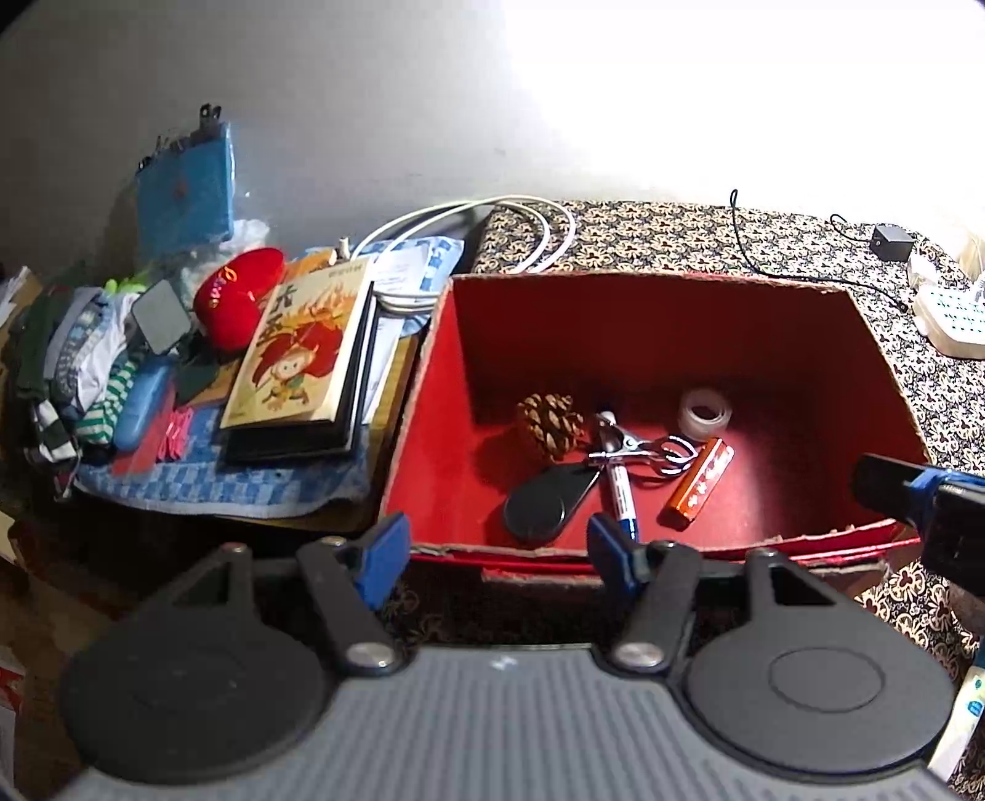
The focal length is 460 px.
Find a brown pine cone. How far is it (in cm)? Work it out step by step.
Pixel: (548, 421)
Edges: (532, 394), (572, 449)
Apparent size = √((572 − 532)² + (449 − 394)²) = 68 px
True size ≈ 4.7 cm
Distance = focal length × true size ÷ apparent size = 460 × 4.7 ÷ 68 = 31.8 cm
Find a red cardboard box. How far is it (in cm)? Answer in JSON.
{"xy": [805, 376], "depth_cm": 30.6}
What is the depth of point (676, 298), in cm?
28.0
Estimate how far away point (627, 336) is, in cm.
30.9
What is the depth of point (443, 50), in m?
0.430
